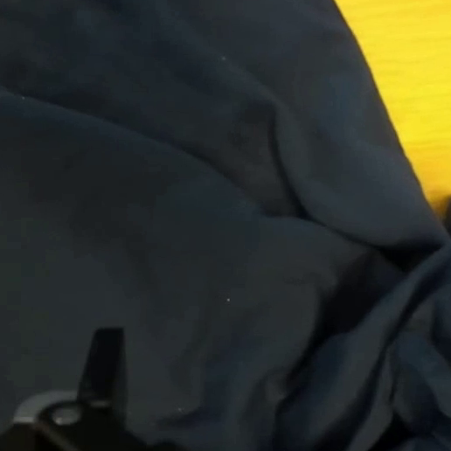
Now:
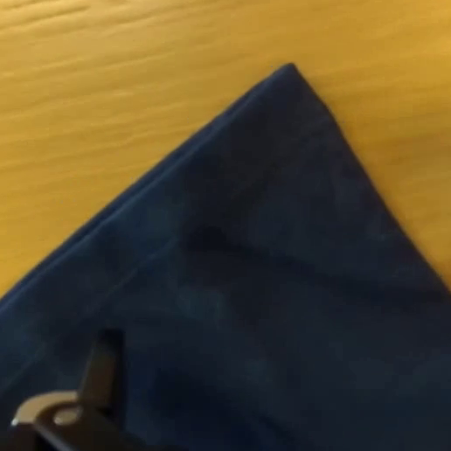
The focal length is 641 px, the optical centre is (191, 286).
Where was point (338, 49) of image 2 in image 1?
out of view
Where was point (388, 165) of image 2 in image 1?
out of view
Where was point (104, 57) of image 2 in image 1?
out of view
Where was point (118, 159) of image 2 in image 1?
out of view
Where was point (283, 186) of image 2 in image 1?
out of view
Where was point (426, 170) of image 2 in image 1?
out of view
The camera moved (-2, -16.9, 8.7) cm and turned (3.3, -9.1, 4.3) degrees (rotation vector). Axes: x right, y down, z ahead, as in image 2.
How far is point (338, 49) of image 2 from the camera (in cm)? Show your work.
Match in image 1: out of view, so can't triangulate
Estimated depth: about 17.2 cm
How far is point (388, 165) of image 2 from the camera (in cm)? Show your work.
Match in image 1: out of view, so can't triangulate
Estimated depth: about 17.6 cm
